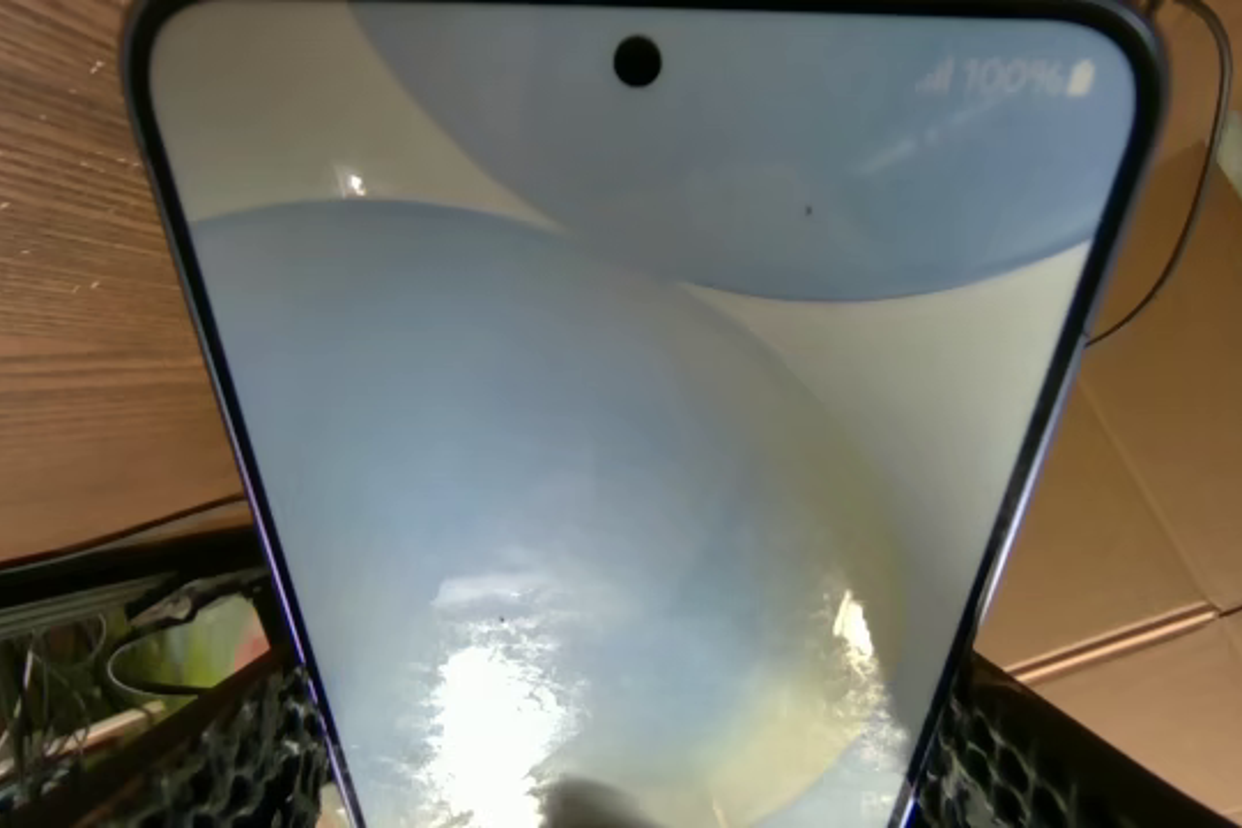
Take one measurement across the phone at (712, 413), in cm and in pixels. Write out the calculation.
Real size ≈ 7.6 cm
Endpoints: (224, 413), (1056, 413)
Size in pixels = 1056 − 224 = 832 px
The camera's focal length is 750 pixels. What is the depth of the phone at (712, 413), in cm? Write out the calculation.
Depth = focal length × real size / size in pixels = 750 × 7.6 / 832 = 6.9 cm
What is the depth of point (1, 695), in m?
1.061
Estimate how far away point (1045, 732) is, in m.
0.070
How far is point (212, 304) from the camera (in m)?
0.064
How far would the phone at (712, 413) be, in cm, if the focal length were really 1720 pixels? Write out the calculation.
Depth = focal length × real size / size in pixels = 1720 × 7.6 / 832 = 15.7 cm
